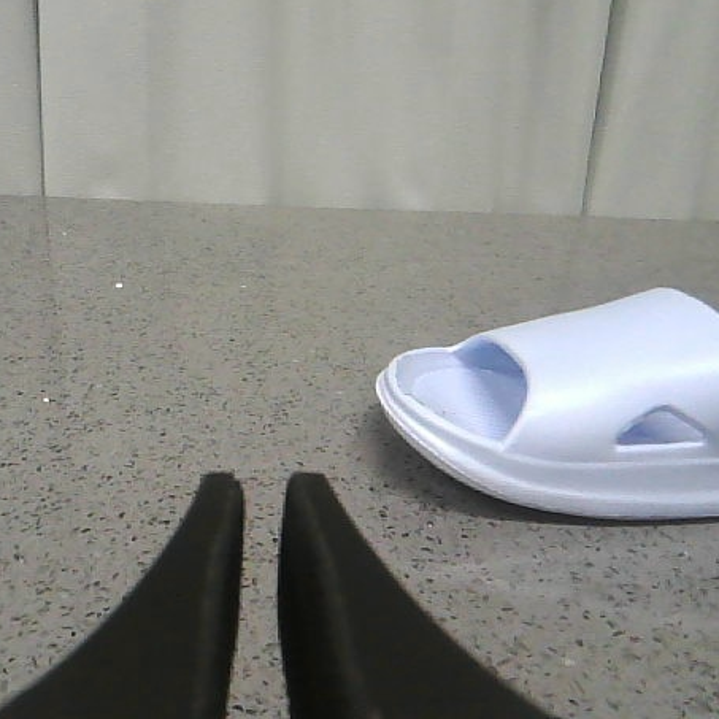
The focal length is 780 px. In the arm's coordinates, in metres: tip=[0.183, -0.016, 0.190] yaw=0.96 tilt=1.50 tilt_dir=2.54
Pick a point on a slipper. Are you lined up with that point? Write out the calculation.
Slipper: at (626, 408)
Spot straight below the gripper: below the image
Offset right in the image ≈ 0.124 m
Offset up in the image ≈ 0.130 m
Image right, in the arm's axes = (cos(yaw), sin(yaw)) = (cos(0.96), sin(0.96)) = (0.574, 0.819)
Image up, in the arm's axes = (-sin(yaw), cos(yaw)) = (-0.819, 0.574)
Move = offset right × image right + offset up × image up = 0.124 × (0.574, 0.819) + 0.130 × (-0.819, 0.574) = (-0.035, 0.176) m
New position = tip + move = (0.183, -0.016) + (-0.035, 0.176) = (0.148, 0.160) m
Distance to move = √((-0.035)² + 0.176²) = 0.179 m
Lined up (within 0.02 m)? 0.179 ≥ 0.02, so no
